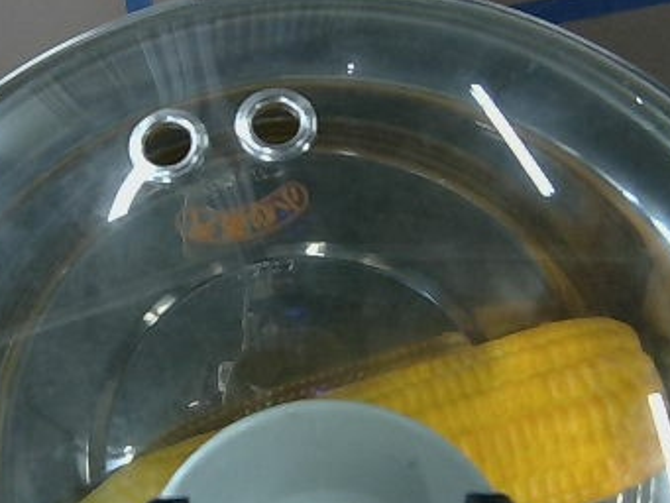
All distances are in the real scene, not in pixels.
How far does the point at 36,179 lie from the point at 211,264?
0.069m

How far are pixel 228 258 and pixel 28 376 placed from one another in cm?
6.8

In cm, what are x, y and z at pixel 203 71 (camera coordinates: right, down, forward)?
(-3.2, -4.4, 22.1)

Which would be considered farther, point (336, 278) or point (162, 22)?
point (336, 278)

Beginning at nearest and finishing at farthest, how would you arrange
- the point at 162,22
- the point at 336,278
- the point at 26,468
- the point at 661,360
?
the point at 162,22
the point at 661,360
the point at 26,468
the point at 336,278

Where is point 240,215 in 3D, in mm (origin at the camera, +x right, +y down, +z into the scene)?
(-28, -11, 266)

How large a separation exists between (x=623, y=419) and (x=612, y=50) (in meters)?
0.153

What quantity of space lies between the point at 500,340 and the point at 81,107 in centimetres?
12.5

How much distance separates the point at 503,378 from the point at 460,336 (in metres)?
0.046

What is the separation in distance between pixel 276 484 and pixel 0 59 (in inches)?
9.07

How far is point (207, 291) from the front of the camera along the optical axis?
0.916ft

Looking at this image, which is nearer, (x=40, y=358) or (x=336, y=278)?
(x=40, y=358)

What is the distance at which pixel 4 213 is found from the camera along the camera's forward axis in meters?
0.221

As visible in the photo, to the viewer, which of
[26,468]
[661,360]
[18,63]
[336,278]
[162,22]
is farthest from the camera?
[18,63]

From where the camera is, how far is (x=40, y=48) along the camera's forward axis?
322 mm

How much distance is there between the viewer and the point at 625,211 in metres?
0.223

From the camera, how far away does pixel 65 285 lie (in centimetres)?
25.3

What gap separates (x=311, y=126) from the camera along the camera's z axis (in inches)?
9.58

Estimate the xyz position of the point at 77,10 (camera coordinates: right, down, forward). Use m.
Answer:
(-0.094, -0.088, 0.323)

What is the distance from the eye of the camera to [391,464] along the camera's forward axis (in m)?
0.156

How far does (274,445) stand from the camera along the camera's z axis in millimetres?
157

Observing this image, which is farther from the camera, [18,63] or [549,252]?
[18,63]

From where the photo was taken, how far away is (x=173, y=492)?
15.7 centimetres
